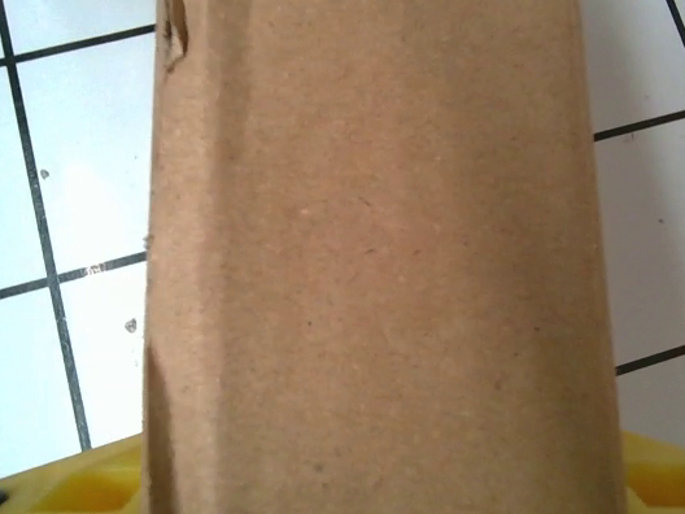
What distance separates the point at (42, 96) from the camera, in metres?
0.225 metres.
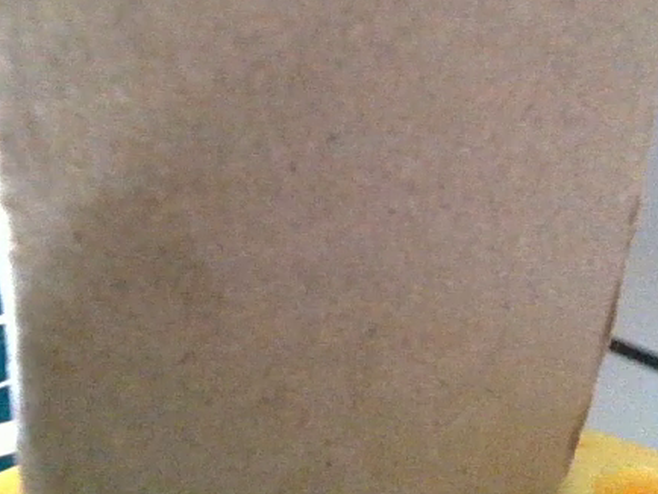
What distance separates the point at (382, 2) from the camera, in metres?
0.048 metres.
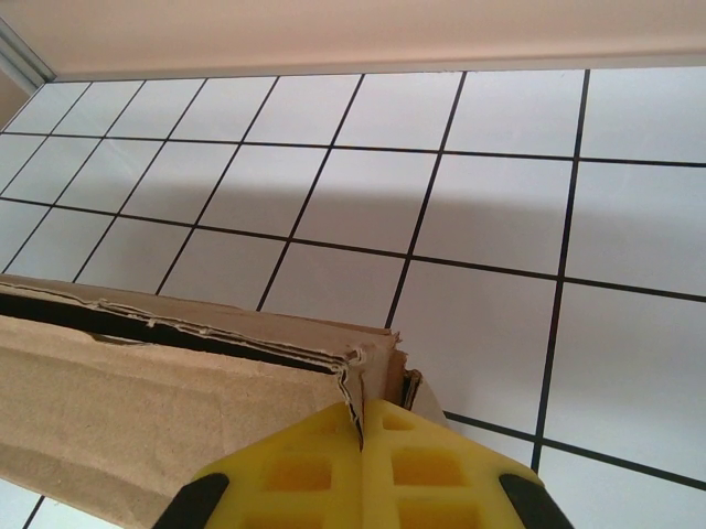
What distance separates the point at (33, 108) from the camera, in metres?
0.593 metres.
